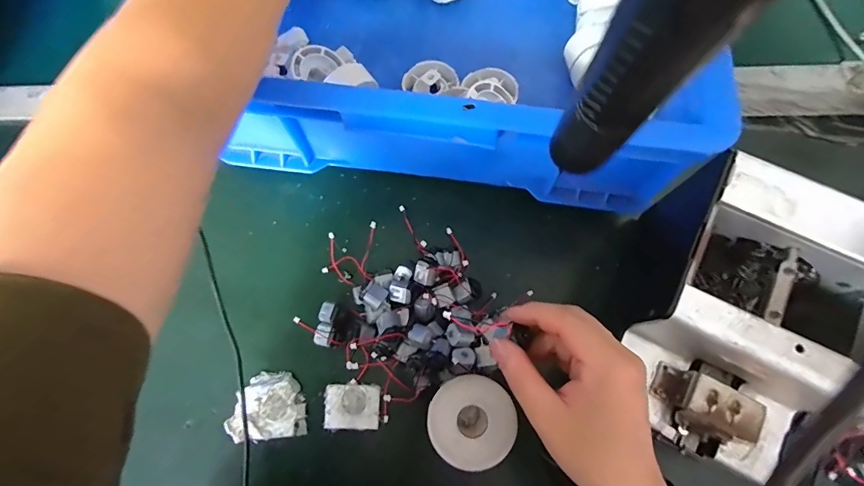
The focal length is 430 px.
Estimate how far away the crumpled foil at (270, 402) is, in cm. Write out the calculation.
Edge pixels: (223, 423), (306, 423)
Actual size ~ 7.2 cm
Size in the image = 306 - 223 = 83 px
Depth = focal length * actual size / size in the image = 430 * 7.2 / 83 = 37.3 cm
